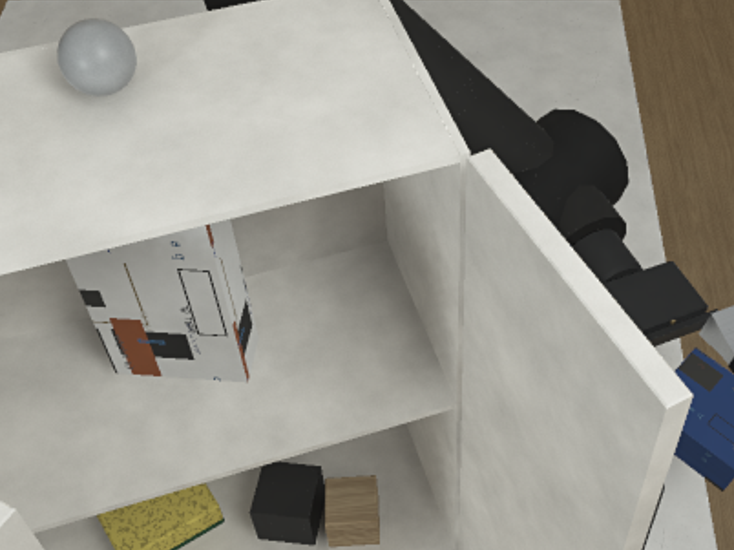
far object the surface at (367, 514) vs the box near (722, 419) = The surface at (367, 514)
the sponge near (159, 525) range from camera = 0.871 meters
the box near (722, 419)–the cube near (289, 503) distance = 0.358 meters
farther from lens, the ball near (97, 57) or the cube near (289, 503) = The cube
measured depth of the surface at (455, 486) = 0.785 meters
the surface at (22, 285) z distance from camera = 0.723 meters
